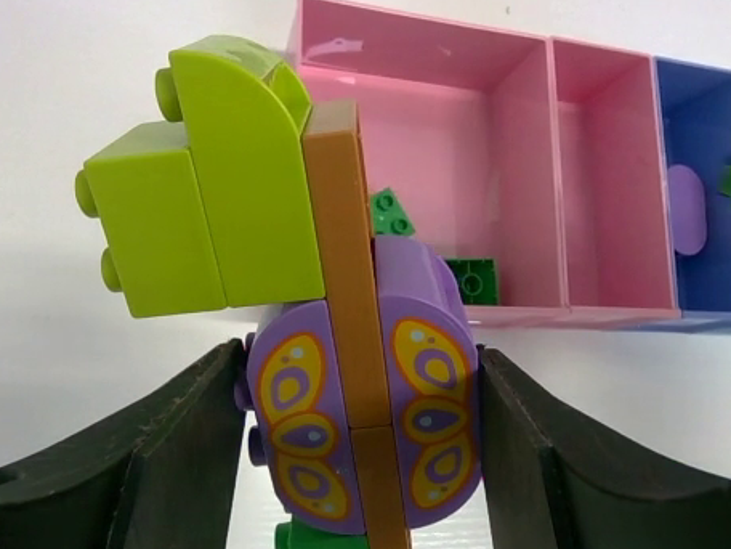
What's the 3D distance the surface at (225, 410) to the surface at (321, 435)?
2.1 cm.
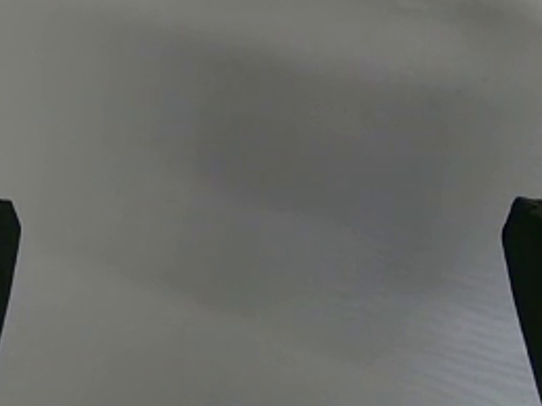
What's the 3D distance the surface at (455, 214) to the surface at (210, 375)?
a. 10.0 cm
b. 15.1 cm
a
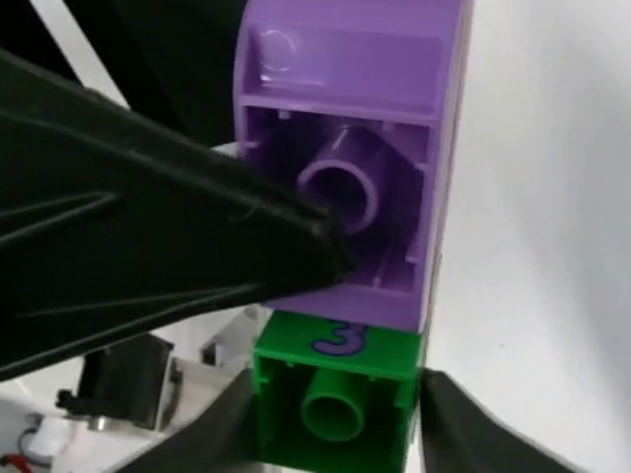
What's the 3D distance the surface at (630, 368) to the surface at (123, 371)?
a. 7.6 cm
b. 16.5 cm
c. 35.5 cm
c
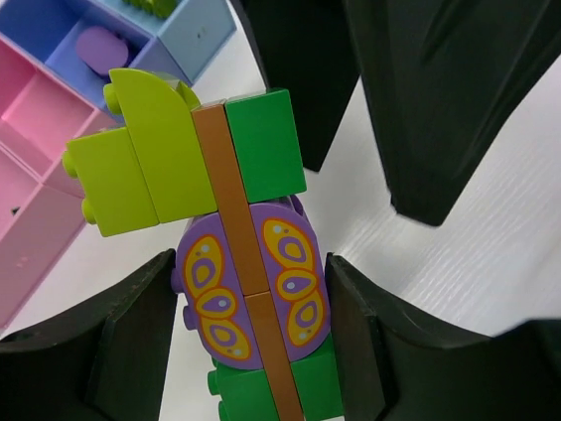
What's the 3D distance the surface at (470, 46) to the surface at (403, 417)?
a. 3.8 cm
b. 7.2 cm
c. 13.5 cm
b
